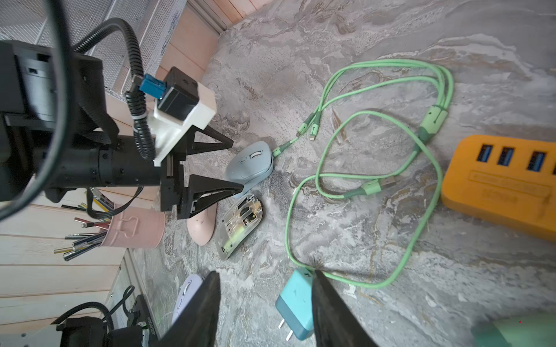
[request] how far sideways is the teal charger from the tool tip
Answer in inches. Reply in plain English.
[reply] In the left-right direction, the teal charger is displaced from the claw by 1.0 inches to the right.
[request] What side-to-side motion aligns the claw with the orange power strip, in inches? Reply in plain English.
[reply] Measured sideways from the fingers, the position of the orange power strip is 5.9 inches to the right.
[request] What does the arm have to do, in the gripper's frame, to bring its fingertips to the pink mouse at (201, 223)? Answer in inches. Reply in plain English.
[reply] Measured from the fingertips in the end effector's frame, the pink mouse at (201, 223) lies 4.6 inches to the left, 5.6 inches down and 8.0 inches forward.
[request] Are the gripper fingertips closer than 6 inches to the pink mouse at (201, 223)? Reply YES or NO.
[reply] NO
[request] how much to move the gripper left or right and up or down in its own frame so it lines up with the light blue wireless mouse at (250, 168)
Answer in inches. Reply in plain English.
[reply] In the gripper frame, pointing the fingers straight at the light blue wireless mouse at (250, 168) calls for a shift of 1.1 inches to the left and 1.7 inches down.
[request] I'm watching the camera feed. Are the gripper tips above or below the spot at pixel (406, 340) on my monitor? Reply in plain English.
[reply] In the image, the gripper tips are above the spot at pixel (406, 340).
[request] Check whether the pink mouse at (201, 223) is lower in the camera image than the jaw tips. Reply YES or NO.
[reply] NO.
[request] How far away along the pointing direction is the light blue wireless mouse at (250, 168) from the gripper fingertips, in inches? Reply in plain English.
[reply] The approach-axis offset between the TCP and the light blue wireless mouse at (250, 168) is 8.3 inches.
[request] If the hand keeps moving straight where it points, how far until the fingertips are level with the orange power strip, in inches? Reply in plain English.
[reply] To be level with the orange power strip, the gripper must still advance 2.2 inches.
